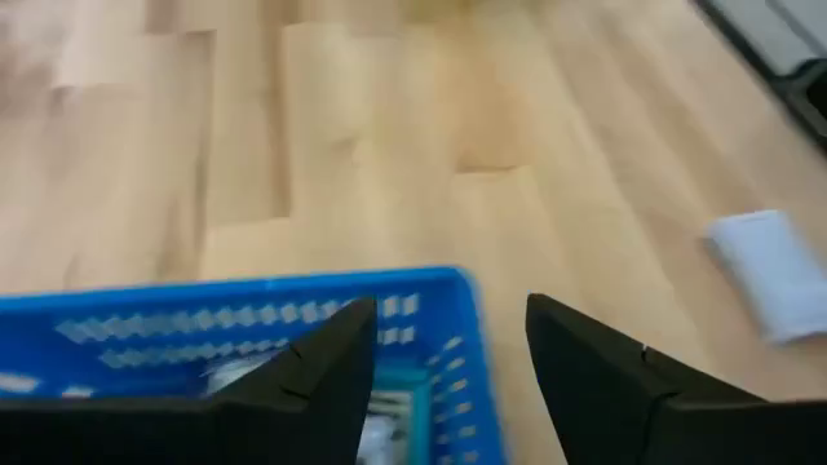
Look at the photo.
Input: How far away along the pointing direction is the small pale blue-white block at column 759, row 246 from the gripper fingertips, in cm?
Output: 9.0 centimeters.
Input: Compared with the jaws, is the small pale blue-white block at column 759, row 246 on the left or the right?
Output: Right.
